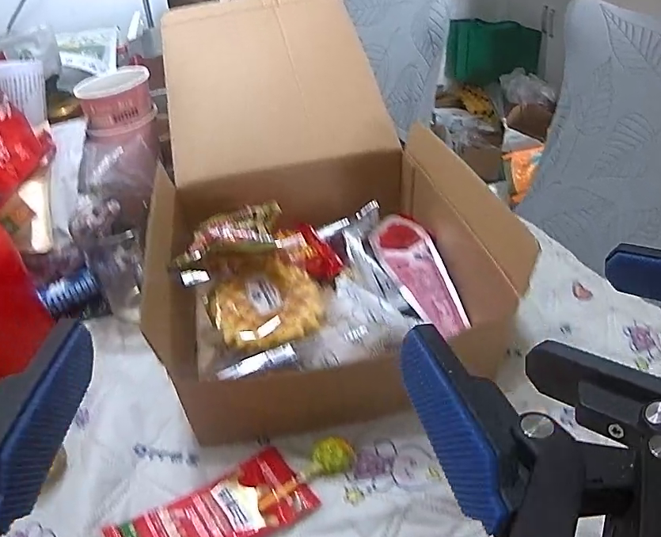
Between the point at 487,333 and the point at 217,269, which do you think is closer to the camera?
the point at 487,333

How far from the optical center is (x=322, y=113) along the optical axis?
18.93 inches

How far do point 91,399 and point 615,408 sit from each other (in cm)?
36.8

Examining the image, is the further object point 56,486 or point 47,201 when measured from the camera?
point 47,201

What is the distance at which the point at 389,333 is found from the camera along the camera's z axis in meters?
0.359

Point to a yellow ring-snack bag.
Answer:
(263, 301)

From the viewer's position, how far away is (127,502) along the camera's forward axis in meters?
0.295

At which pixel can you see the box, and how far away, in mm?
[308,397], 303 mm

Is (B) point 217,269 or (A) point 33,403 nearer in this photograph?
(A) point 33,403

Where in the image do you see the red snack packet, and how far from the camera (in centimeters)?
[215, 518], 28.2 centimeters

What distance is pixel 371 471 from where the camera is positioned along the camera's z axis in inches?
12.50

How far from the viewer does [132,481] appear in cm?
30.8

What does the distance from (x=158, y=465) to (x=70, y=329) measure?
262 mm

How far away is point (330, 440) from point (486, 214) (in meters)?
0.197

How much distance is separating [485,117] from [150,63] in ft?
5.978

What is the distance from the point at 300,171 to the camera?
46.7cm

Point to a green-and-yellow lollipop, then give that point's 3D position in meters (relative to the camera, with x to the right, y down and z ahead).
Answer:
(328, 451), at (0.002, 0.123, 0.312)

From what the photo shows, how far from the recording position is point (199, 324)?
42.2cm

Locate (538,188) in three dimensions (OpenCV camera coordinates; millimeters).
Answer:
(360, -123, 771)

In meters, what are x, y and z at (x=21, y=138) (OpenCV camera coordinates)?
(-0.351, -0.142, 0.460)

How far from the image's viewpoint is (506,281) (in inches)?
12.99
